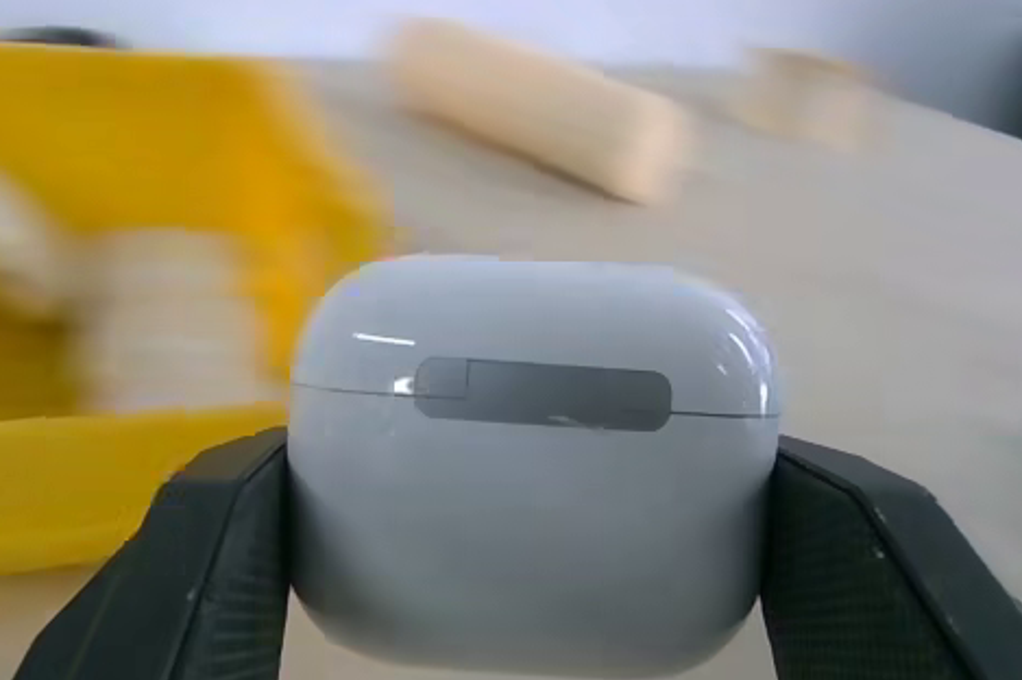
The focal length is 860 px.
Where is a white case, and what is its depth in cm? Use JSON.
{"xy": [534, 463], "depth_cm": 8.6}
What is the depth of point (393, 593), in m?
0.088
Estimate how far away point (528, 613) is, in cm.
8.8
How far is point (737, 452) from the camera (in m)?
0.085
